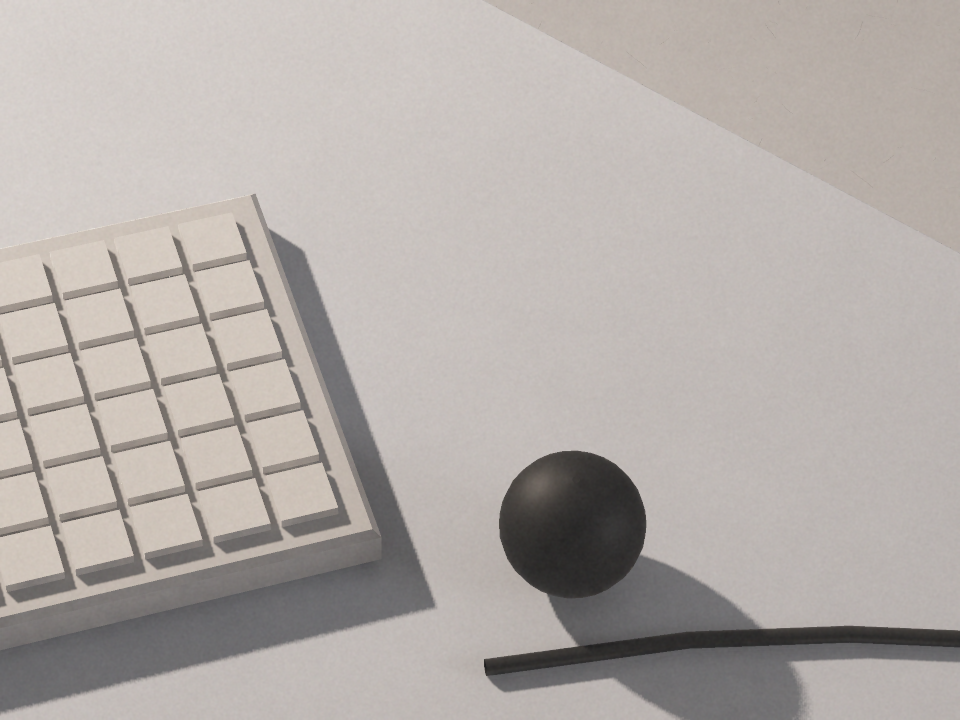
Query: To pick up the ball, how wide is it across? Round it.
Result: 0.04 m.
